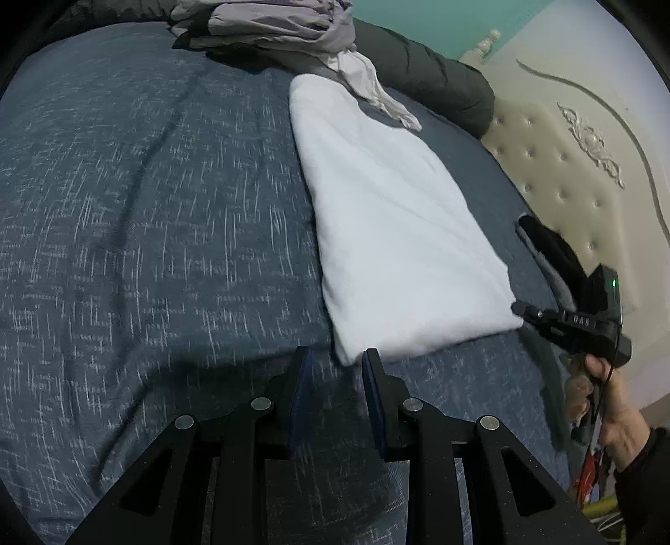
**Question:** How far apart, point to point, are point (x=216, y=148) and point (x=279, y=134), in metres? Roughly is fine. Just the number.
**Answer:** 0.07

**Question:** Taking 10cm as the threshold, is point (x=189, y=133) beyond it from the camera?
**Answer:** Yes

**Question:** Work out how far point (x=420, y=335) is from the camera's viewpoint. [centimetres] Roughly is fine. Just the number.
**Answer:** 16

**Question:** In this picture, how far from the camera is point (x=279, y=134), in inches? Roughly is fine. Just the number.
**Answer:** 8

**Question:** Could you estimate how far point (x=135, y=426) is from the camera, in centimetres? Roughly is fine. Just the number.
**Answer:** 8

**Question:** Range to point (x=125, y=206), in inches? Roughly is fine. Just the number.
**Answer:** 4

